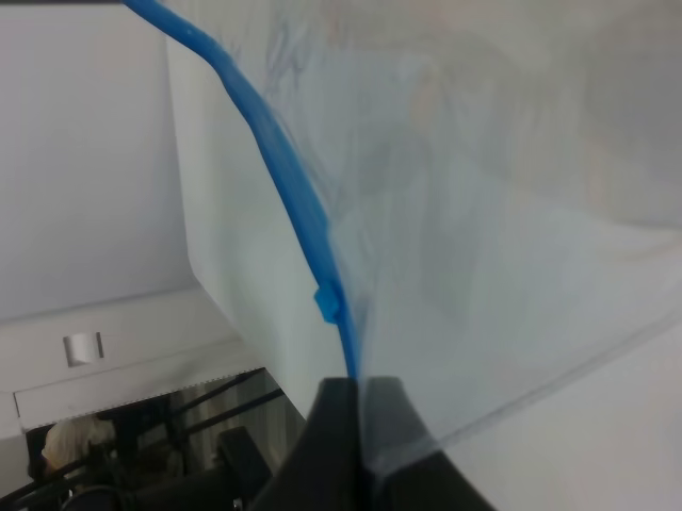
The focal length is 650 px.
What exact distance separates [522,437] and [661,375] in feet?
0.285

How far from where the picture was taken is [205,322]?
4.868 feet

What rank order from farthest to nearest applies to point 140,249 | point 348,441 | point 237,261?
point 140,249 > point 237,261 > point 348,441

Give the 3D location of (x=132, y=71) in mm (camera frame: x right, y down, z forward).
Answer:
(-250, -220, 777)

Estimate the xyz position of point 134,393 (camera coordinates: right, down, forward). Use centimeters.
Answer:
(-48.3, 31.7, 151.2)

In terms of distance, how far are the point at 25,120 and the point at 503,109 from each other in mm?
647

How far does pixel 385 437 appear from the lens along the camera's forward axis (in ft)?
0.312

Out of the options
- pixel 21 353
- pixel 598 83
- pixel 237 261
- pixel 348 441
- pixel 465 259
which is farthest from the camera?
pixel 21 353

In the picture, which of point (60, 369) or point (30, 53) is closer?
point (30, 53)

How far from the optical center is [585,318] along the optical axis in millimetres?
259

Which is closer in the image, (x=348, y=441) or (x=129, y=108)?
(x=348, y=441)

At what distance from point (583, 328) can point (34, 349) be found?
1.321 metres

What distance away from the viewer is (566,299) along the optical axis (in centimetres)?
26.6

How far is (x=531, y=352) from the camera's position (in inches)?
11.33

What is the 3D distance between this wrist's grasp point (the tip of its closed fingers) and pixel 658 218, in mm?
155

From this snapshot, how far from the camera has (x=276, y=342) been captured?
1.965ft

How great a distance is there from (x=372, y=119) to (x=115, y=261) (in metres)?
0.619

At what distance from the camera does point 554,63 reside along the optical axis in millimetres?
255

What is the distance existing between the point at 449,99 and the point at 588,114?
0.085m

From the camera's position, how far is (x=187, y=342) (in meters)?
1.495

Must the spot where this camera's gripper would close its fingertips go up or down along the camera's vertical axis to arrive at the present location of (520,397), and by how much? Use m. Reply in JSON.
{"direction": "down", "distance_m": 0.035}

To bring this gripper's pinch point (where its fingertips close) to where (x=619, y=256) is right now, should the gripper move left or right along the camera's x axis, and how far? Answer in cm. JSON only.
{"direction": "right", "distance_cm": 9.9}

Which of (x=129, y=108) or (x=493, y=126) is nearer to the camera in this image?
(x=493, y=126)

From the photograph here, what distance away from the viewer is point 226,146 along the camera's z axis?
621mm

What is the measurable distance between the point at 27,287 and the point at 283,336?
457 mm

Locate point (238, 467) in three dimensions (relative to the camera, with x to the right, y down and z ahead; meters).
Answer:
(-0.096, 0.193, 0.596)

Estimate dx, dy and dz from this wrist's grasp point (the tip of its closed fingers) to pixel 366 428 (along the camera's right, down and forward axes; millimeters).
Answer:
(1, -3, -18)
